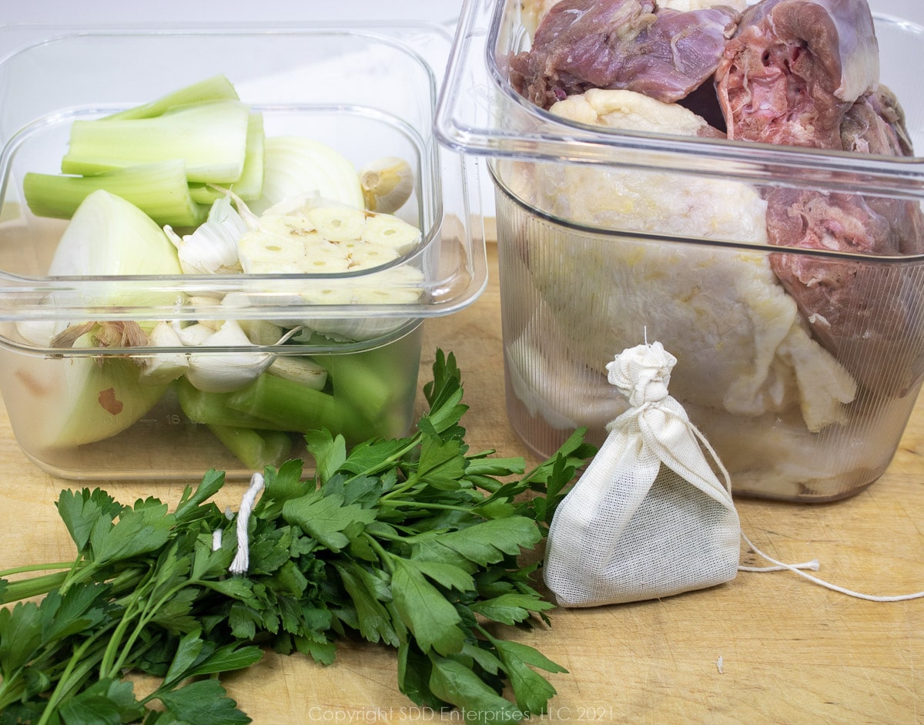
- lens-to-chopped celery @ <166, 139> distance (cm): 58.8
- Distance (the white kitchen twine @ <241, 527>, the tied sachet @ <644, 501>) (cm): 13.4
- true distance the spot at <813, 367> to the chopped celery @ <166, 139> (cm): 27.4
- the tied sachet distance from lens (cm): 48.8
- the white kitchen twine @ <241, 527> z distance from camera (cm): 46.5
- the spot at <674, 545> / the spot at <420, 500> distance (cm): 8.8
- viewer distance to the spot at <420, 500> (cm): 48.8
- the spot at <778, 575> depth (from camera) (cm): 51.4
